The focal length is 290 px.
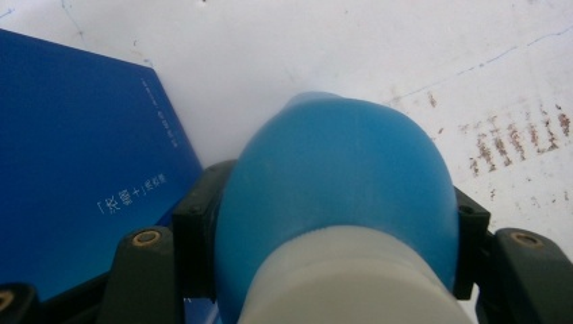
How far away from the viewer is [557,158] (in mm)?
214

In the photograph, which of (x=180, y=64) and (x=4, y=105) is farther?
(x=180, y=64)

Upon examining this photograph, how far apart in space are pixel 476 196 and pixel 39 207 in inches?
10.17

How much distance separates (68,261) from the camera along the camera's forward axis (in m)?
0.092

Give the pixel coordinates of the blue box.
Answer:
(73, 168)

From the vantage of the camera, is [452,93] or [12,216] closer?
[12,216]

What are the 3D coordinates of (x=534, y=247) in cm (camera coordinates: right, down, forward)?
(5.6, 1.9, 6.5)

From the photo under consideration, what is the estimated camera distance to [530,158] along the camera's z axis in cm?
21.5

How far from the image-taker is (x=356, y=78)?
0.681ft

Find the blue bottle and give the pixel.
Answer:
[338, 196]

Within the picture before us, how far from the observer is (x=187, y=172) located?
0.197 m

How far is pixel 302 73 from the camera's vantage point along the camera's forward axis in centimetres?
20.8

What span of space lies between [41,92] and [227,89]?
0.118 m

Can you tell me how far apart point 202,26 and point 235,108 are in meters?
0.061

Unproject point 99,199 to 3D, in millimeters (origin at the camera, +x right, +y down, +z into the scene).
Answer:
(-74, 14, 115)

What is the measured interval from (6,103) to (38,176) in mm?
25

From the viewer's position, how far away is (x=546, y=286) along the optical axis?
0.055 meters

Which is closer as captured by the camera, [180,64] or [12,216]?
[12,216]

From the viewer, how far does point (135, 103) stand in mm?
169
